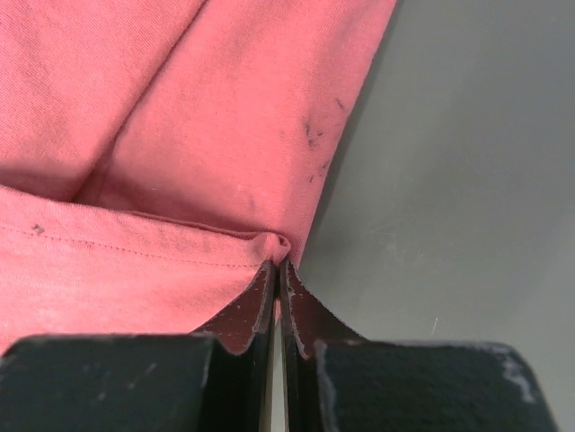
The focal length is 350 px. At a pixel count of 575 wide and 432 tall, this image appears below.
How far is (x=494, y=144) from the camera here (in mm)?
130

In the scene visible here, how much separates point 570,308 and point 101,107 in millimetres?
209

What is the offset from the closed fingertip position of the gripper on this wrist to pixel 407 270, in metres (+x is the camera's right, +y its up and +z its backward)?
(0.055, -0.002, -0.001)

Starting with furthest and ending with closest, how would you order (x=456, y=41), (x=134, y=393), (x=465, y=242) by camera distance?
(x=465, y=242) → (x=456, y=41) → (x=134, y=393)

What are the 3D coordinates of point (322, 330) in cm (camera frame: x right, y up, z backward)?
(0.8, -2.5, -7.9)

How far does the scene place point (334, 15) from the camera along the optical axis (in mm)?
123

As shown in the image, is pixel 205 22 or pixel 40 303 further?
pixel 40 303

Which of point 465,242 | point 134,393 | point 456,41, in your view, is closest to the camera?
point 134,393

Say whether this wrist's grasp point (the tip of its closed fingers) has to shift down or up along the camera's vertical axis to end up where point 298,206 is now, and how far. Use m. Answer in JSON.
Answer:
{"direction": "up", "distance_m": 0.025}

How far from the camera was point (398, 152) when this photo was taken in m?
0.134

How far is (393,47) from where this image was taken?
12.3 centimetres

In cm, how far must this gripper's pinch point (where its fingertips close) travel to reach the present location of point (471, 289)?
8.3

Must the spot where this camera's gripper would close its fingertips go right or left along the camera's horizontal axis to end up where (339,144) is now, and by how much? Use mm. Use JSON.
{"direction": "right", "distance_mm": 24}

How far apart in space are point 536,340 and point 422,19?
143 millimetres

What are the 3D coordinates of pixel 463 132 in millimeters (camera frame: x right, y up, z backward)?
(65, 32, -130)

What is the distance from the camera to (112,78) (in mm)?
133

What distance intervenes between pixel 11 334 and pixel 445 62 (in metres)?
0.212

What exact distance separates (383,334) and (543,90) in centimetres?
11.5

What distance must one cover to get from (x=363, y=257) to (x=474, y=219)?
47mm

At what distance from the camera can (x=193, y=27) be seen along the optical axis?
0.129 m

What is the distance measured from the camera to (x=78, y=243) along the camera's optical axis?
13.8 centimetres

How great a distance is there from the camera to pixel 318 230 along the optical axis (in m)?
0.148

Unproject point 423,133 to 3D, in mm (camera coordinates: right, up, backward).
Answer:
(51, 32, -131)

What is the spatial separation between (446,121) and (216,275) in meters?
0.107

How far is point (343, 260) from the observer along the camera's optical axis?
0.151m

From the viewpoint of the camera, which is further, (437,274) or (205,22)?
(437,274)
